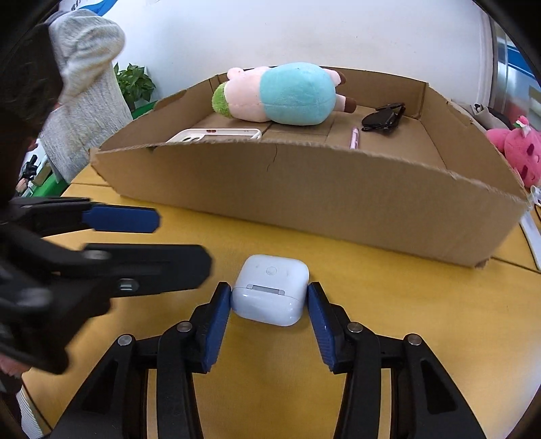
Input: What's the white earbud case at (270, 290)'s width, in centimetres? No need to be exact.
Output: 4
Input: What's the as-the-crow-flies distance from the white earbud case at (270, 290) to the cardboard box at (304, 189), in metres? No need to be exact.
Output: 0.06
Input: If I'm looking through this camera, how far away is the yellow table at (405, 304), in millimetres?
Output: 109
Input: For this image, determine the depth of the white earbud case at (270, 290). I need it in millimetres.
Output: 107
